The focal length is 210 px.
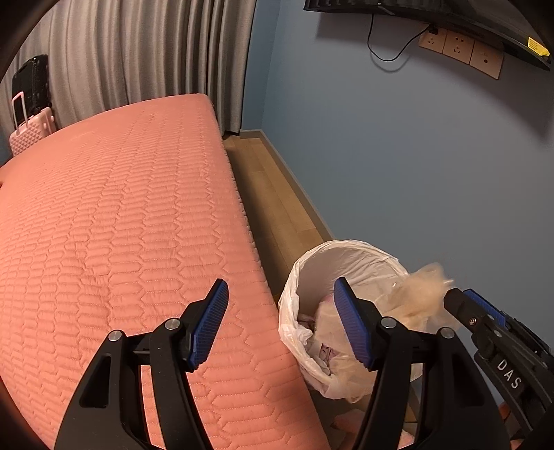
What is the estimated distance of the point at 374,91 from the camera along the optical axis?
56.0cm

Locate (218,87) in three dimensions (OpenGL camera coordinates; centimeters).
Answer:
(-45.1, 99.6, -123.6)

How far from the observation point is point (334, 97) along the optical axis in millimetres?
749

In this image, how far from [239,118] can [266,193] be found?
0.772 meters

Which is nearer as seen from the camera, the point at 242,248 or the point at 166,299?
the point at 166,299

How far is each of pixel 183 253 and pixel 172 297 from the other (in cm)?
7.5

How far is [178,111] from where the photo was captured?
2.269 feet

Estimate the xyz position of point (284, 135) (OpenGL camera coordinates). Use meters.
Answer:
(0.018, 0.566, -1.246)

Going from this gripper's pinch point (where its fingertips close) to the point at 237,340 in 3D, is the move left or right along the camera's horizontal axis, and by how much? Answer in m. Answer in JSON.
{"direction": "left", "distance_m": 0.056}

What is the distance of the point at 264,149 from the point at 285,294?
142.9cm

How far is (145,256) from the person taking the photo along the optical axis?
284 mm

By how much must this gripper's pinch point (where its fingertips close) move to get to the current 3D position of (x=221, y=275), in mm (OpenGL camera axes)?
(-88, -36, -164)

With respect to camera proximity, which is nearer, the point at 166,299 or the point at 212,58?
the point at 166,299

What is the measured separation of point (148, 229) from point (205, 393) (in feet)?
0.900

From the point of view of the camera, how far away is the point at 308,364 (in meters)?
0.211

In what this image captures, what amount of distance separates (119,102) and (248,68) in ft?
3.165

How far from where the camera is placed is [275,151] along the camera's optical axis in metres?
1.413

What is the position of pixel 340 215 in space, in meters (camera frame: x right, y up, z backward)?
(0.257, 0.048, -0.905)

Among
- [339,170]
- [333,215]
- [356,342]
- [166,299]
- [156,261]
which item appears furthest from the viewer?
[333,215]

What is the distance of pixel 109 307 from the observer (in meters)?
0.217

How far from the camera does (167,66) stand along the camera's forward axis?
3.101ft

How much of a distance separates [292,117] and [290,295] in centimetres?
110.7

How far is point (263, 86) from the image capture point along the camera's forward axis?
52.65 inches

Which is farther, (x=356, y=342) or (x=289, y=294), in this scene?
(x=289, y=294)

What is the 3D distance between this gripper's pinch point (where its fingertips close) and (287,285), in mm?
159

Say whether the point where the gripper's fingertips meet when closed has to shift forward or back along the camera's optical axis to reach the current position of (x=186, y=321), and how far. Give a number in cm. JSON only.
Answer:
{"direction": "back", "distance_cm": 5.4}

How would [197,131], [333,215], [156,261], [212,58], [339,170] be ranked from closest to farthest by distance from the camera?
[156,261] < [197,131] < [339,170] < [333,215] < [212,58]
